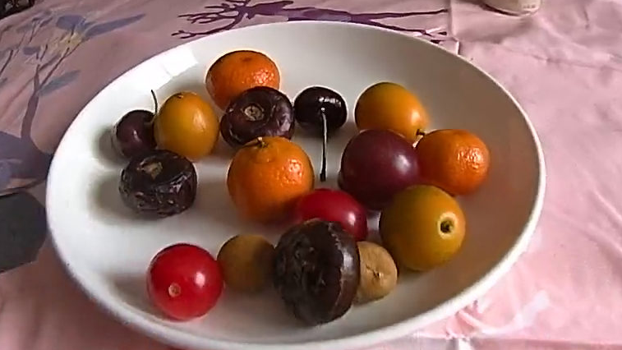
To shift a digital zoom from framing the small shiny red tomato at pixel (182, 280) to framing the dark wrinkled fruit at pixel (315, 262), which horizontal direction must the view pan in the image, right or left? right
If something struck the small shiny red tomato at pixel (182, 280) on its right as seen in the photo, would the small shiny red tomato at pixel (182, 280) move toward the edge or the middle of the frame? the edge
